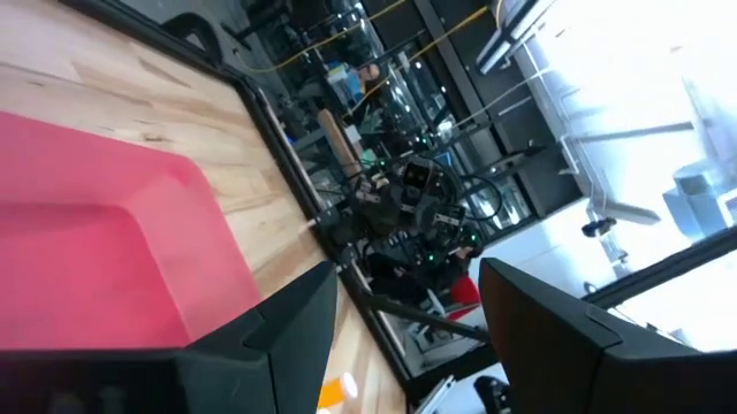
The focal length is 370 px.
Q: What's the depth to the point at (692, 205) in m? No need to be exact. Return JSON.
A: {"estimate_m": 2.4}
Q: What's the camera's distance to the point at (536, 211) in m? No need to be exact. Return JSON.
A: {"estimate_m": 3.7}
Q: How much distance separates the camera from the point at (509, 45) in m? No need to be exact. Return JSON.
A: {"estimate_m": 3.2}
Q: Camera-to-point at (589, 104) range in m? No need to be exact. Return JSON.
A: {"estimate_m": 3.0}
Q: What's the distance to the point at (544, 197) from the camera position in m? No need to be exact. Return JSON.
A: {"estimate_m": 3.6}
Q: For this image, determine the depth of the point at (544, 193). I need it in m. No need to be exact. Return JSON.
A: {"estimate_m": 3.6}
